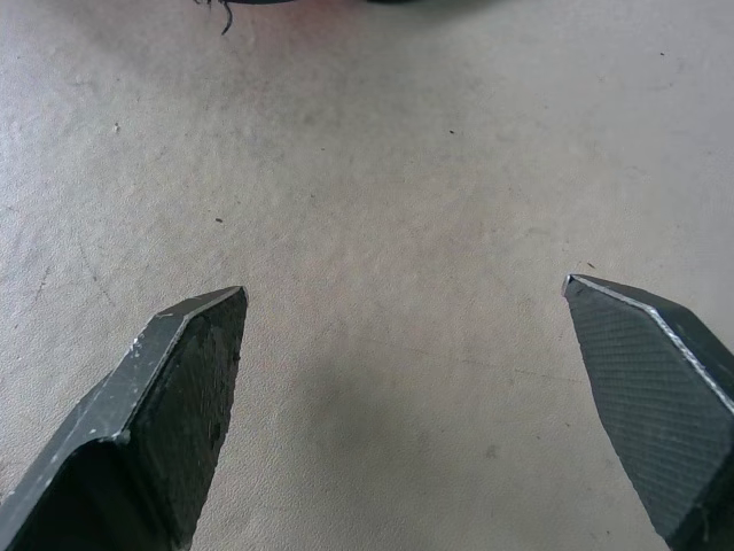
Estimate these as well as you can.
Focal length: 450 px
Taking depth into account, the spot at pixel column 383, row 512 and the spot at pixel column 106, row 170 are 4.5 in apart.
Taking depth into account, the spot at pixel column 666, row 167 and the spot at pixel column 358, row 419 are 5.2 in apart.
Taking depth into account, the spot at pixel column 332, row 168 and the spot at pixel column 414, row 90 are 1.7 in apart.
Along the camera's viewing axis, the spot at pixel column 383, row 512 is 3.8 in out.
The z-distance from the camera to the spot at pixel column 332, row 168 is 5.4 in.
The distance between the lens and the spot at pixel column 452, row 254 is 5.1 in.
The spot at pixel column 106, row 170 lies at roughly 5.0 in from the camera.
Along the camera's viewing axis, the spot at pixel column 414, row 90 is 6.0 in out.
